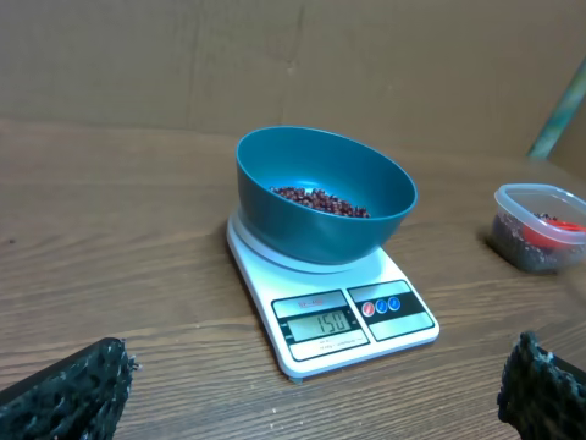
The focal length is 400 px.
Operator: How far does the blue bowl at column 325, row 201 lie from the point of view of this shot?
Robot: 42.7 cm
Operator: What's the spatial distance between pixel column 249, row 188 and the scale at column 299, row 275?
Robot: 8.8 cm
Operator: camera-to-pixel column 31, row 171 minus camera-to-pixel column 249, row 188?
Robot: 11.5 cm
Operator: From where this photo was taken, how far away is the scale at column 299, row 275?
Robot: 34.8 cm
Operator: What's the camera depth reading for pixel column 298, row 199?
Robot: 41.0 cm
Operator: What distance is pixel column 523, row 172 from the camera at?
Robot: 83.8 cm
